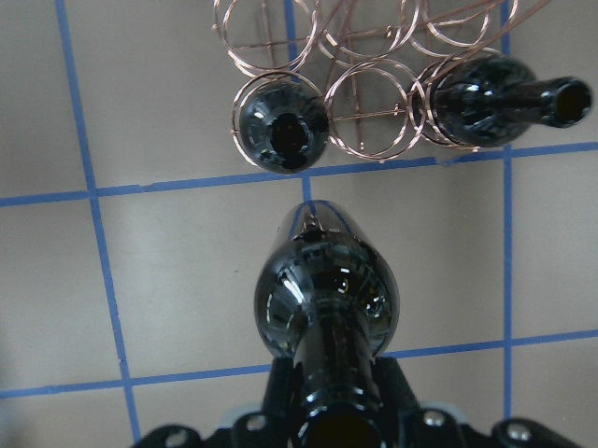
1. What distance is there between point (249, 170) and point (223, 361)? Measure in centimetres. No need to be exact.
24 cm
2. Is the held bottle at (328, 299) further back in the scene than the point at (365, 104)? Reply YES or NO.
NO
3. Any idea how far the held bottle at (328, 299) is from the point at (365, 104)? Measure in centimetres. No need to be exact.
34 cm
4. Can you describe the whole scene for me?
A dark, glossy bottle is held by a gripper at the bottom of the view, above a pale surface marked with a grid of blue lines. Beyond it is a coppery wire rack made of rings, with two more dark bottles in it. Some of the rack's rings look empty.
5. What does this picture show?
It shows a gripper holding a dark bottle over a pale, blue-lined surface, near a wire rack that has other dark bottles in it.
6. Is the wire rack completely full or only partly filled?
Only partly filled
